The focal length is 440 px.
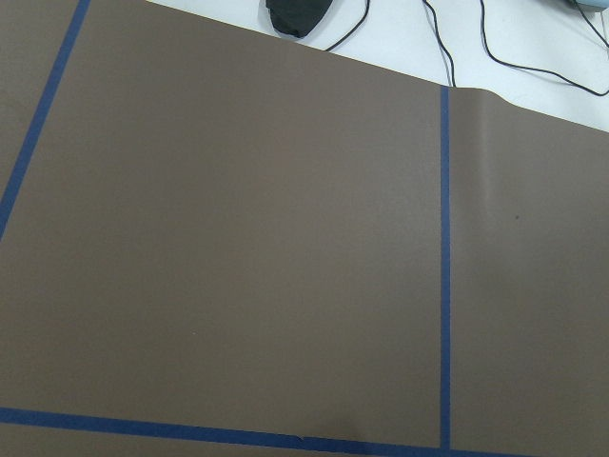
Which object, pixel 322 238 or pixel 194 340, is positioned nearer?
pixel 194 340

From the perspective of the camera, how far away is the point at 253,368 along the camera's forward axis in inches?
14.63

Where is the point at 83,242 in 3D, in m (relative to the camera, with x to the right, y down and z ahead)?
(-0.184, 0.010, 0.367)

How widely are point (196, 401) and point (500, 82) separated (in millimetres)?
655

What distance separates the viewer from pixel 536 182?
1.696ft

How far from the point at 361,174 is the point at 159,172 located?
19.9 centimetres

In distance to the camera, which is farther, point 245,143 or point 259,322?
point 245,143

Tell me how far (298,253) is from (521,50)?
59.9 cm

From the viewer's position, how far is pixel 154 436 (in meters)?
0.338

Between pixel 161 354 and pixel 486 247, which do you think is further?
pixel 486 247

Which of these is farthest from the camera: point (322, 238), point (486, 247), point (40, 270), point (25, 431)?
point (486, 247)

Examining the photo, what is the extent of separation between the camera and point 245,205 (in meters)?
0.414

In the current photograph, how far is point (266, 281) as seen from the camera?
15.64 inches

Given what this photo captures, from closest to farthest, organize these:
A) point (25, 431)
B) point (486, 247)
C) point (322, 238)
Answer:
point (25, 431)
point (322, 238)
point (486, 247)

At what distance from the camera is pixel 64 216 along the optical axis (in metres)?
0.369

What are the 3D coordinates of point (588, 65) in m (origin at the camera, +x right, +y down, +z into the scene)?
(0.505, -0.294, 0.781)

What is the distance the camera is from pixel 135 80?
42.3cm

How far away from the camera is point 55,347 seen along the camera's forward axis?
0.339 metres

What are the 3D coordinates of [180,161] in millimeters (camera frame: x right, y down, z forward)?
(-115, -64, 411)

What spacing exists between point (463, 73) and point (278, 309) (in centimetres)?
51.6

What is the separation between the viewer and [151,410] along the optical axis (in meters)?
0.343

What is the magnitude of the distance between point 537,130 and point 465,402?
13.38 inches

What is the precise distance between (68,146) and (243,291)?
0.200 meters
